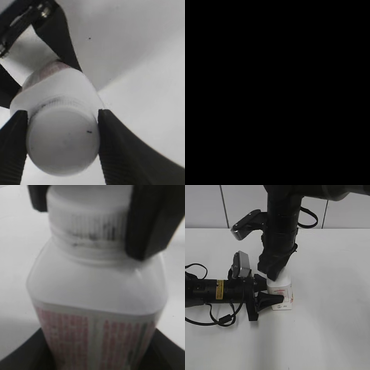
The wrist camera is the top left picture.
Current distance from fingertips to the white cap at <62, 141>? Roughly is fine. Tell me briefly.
Around 13 millimeters, I'd say.
